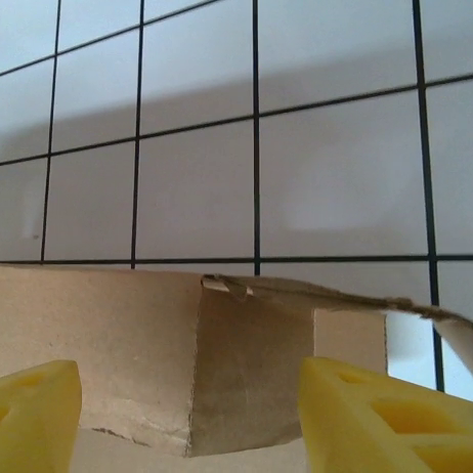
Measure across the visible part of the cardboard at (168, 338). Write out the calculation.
True size: about 4.8 cm
Edges: (163, 450), (172, 273)
Apparent size = sqrt((172 - 163)^2 + (450 - 273)^2) = 177 px
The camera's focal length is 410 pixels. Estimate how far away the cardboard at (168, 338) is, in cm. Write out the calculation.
Distance = focal length * true size / apparent size = 410 * 4.8 / 177 = 11.1 cm
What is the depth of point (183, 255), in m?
0.294
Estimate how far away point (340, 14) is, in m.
0.261
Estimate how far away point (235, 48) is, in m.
0.295
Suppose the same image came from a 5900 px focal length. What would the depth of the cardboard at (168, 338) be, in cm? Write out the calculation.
Distance = focal length * true size / apparent size = 5900 * 4.8 / 177 = 160.0 cm
